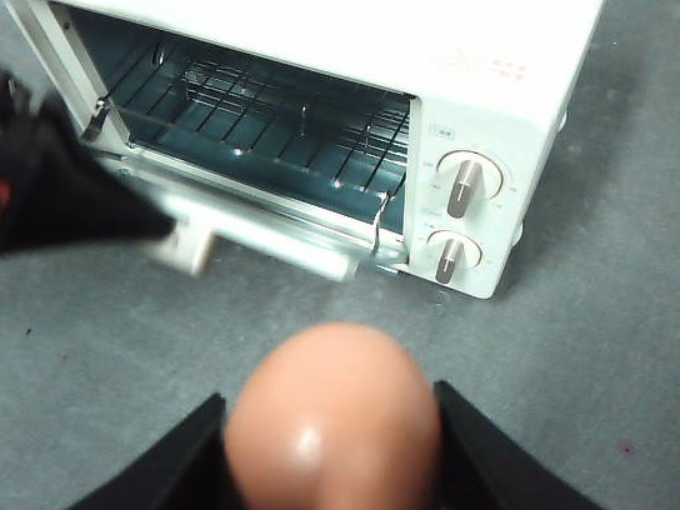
Please tell me the depth of the reddish-brown egg at (329, 441) as seen from the camera. Round it.
9 cm

Has the oven at (329, 24) got more than 52 cm of space between it and the camera?
No

Calculate the distance from the reddish-brown egg at (329, 441) to the oven at (329, 24). Round it.
27 cm

does the camera sit more than 20 cm from the surface at (579, 471)
Yes

Quick sanity check: the surface at (391, 364) more than 5 cm out from the camera?
Yes

farther from camera: the surface at (326, 235) or the surface at (86, 4)?
The surface at (326, 235)

